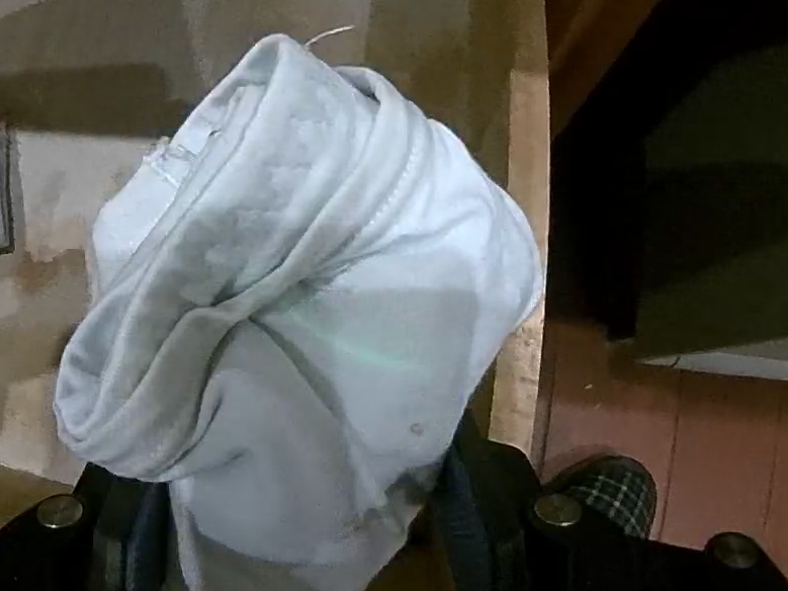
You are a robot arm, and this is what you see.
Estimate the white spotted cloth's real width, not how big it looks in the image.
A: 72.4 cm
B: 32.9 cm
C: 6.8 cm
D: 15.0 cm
C
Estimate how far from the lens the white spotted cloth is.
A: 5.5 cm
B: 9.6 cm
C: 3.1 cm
B
